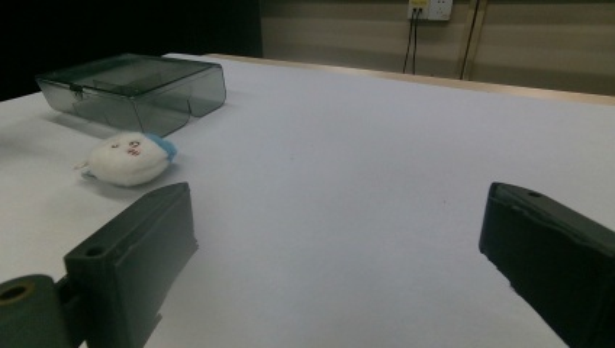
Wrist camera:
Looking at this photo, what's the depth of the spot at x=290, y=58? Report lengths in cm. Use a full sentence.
Along the camera's viewing axis, the spot at x=290, y=58 is 175.2 cm out.
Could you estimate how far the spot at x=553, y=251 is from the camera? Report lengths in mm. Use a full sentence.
Along the camera's viewing axis, the spot at x=553, y=251 is 68 mm out.
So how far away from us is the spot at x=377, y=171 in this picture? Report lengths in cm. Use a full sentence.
The spot at x=377, y=171 sits 25.2 cm from the camera.
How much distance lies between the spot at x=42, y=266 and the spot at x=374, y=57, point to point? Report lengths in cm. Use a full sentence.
Measured in 3D, the distance from the spot at x=42, y=266 to the spot at x=374, y=57 is 155.5 cm.
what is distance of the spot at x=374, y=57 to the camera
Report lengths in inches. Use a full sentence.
Along the camera's viewing axis, the spot at x=374, y=57 is 60.1 in out.
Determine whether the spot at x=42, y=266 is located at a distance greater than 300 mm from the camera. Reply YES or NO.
NO
